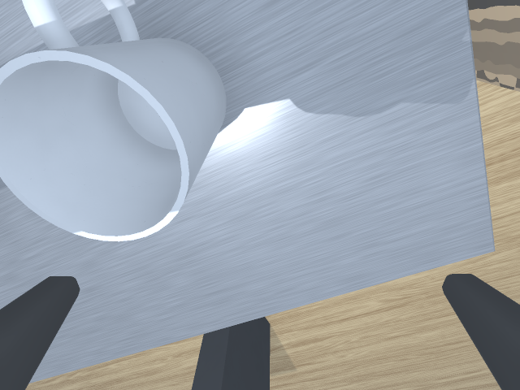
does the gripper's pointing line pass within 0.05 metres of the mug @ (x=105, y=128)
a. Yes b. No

b

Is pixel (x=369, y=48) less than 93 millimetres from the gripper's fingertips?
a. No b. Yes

a

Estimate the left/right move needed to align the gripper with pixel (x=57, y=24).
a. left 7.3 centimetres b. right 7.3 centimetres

a

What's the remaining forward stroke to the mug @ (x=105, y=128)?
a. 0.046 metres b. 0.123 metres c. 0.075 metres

b

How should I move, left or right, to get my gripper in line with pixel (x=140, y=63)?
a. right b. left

b

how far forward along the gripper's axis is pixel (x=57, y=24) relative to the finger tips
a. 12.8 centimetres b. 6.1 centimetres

b

